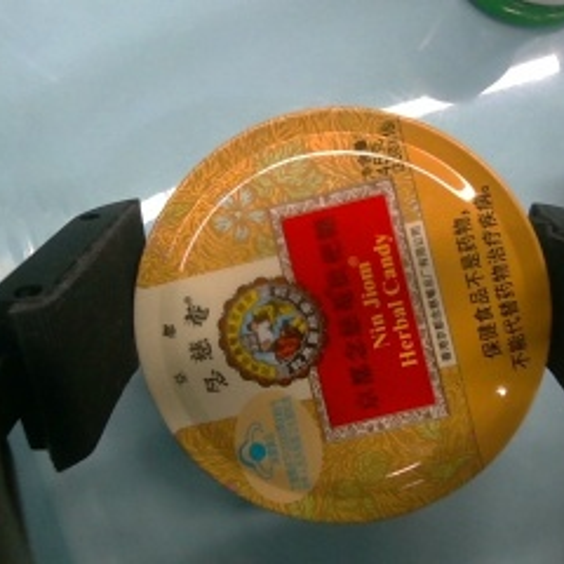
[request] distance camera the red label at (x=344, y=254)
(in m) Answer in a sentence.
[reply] The red label at (x=344, y=254) sits 0.074 m from the camera.
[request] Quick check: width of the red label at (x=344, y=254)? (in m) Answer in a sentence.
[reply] Width-wise, the red label at (x=344, y=254) comes in at 0.013 m.
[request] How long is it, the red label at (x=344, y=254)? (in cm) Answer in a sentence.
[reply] In real life, the red label at (x=344, y=254) is about 3.1 cm long.
